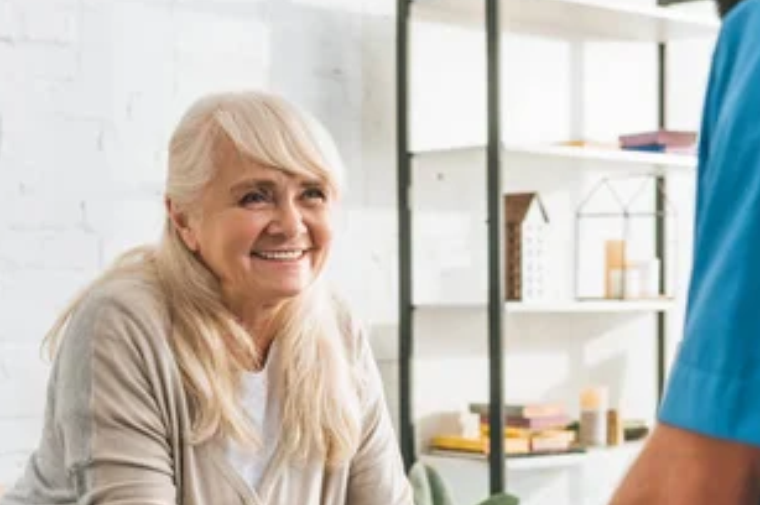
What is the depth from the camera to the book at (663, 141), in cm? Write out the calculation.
Opposite edges: (618, 140), (697, 140)
Physical size across the view ~ 23.6 cm
Size in the image = 697 - 618 = 79 px
Focal length ~ 1740 px
Depth = focal length * physical size / size in the image = 1740 * 23.6 / 79 = 519.8 cm
